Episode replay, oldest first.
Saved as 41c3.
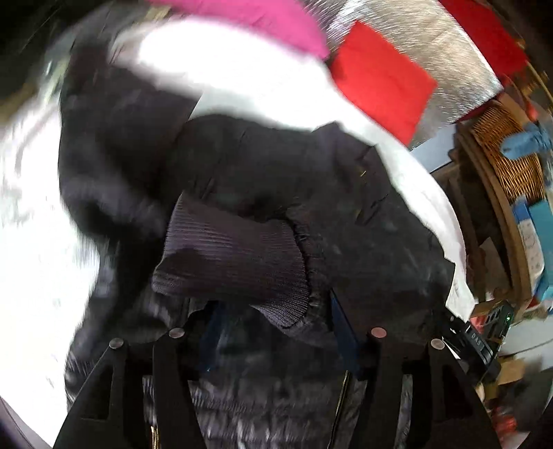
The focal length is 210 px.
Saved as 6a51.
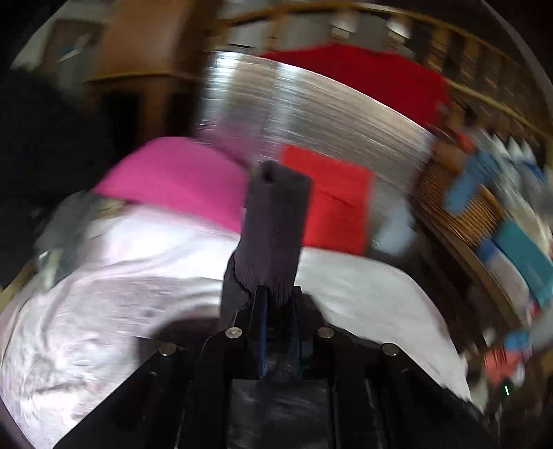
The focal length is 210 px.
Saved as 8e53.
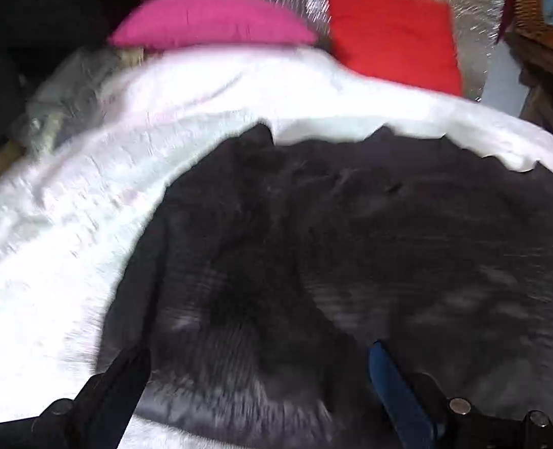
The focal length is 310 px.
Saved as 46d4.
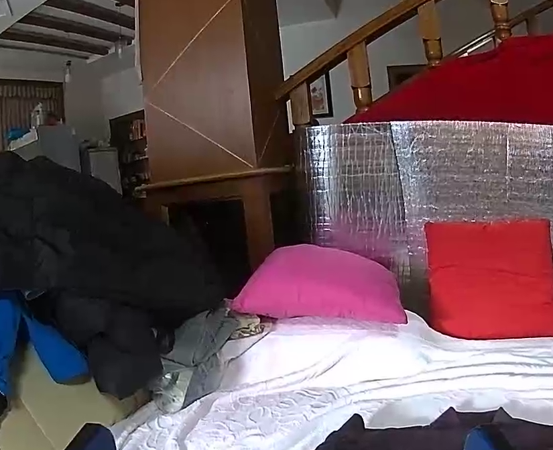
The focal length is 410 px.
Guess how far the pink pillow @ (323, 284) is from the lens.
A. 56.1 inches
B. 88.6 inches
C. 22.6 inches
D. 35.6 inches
D. 35.6 inches

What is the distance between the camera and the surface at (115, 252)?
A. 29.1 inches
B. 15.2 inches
A. 29.1 inches

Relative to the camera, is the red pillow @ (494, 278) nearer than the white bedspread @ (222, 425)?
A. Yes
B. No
B. No

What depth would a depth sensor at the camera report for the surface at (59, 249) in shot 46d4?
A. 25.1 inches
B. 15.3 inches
A. 25.1 inches

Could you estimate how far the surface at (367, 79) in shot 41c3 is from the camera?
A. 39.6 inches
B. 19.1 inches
B. 19.1 inches

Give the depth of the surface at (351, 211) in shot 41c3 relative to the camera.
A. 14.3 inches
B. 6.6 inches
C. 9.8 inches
C. 9.8 inches

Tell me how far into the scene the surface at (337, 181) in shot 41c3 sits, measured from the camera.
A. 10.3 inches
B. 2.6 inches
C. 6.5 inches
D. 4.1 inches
A. 10.3 inches

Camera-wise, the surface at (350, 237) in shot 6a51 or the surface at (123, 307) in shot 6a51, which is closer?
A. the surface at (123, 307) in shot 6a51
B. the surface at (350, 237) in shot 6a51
A. the surface at (123, 307) in shot 6a51

